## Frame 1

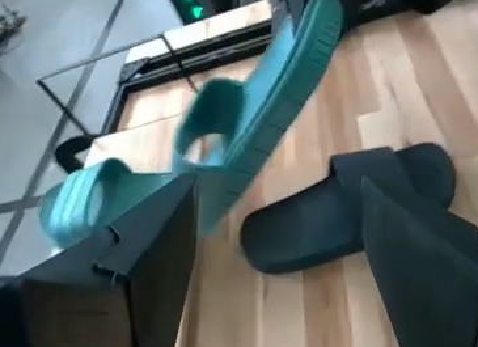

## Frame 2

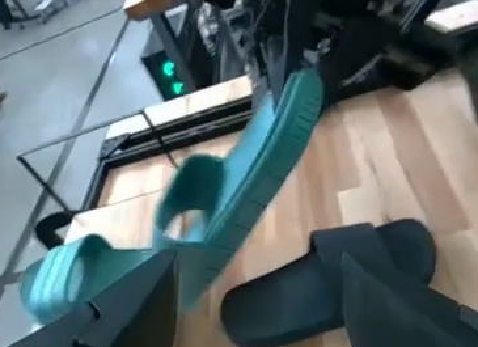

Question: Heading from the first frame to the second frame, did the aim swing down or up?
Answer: up

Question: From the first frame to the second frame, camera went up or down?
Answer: up

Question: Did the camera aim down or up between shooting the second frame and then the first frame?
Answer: down

